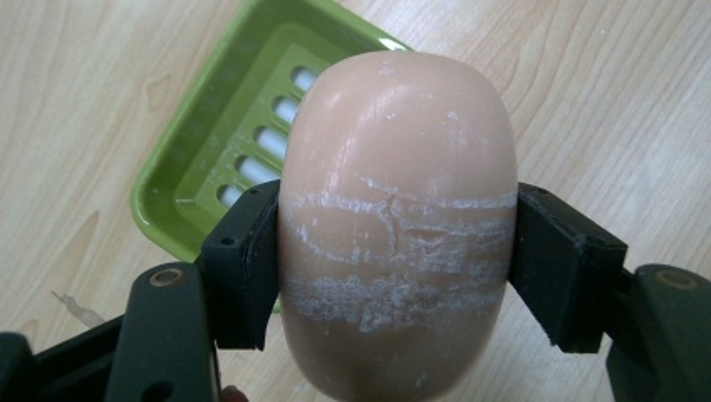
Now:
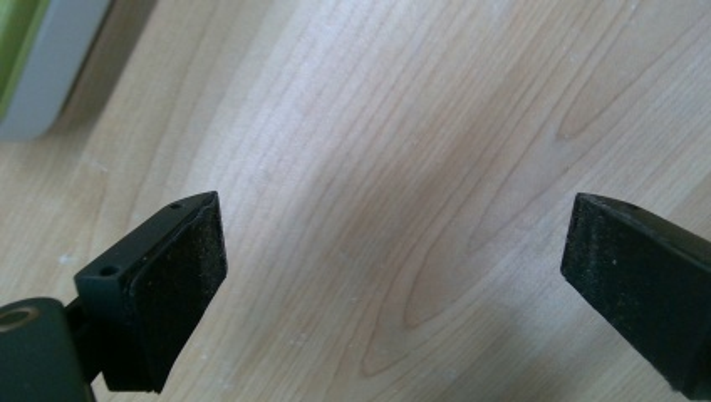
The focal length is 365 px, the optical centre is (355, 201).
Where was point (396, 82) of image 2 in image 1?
hidden
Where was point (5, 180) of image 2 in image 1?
hidden
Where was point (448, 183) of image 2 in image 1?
hidden
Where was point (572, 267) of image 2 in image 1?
on the gripper
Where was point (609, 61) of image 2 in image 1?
out of view
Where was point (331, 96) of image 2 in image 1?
hidden
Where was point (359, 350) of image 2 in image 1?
out of view
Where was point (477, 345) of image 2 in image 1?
out of view
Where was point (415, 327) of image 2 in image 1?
out of view
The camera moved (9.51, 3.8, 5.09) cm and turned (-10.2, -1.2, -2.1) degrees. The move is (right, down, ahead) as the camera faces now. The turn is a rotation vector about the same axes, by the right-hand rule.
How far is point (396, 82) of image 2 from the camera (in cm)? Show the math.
Same point in image 1: hidden, so can't triangulate
Depth by eye ≈ 12.7 cm
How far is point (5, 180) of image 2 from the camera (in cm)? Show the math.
Same point in image 1: hidden, so can't triangulate
Depth by eye ≈ 15.1 cm
